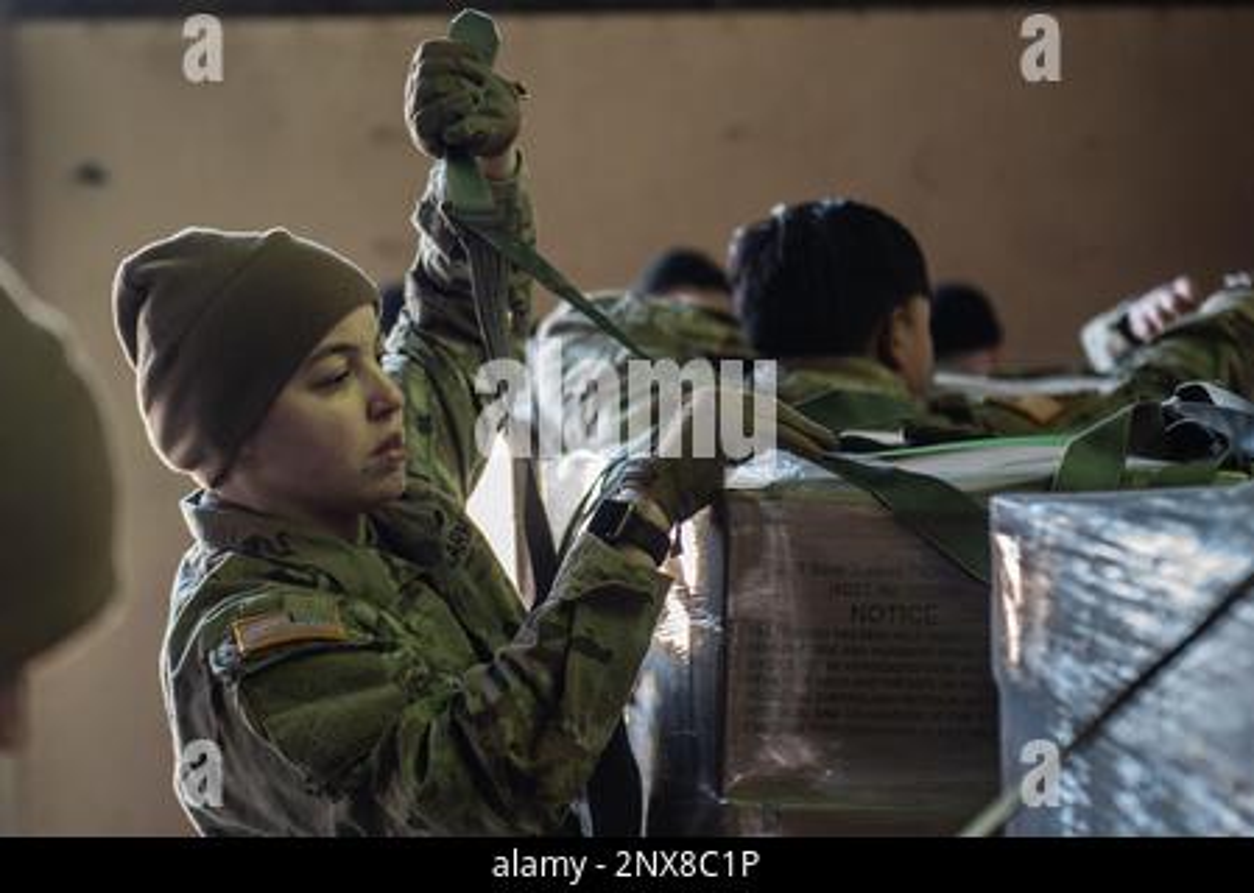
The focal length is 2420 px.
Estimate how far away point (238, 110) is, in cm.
556.9
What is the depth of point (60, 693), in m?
5.566
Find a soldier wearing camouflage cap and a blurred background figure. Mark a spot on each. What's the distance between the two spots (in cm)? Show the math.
Soldier wearing camouflage cap: pixel (372, 531), depth ≈ 242.5 cm
Blurred background figure: pixel (964, 330), depth ≈ 497.0 cm
Difference across the image ≈ 100.2 cm
Depth difference = 497.0 - 242.5 = 254.5 cm
Distance = √(difference across the image² + depth difference²) = √(100.2² + 254.5²) = 273.5 cm
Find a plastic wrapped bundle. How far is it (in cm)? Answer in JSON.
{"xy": [825, 662], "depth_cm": 224.2}
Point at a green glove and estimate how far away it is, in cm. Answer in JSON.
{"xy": [459, 101], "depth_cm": 245.6}
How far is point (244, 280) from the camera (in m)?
2.329
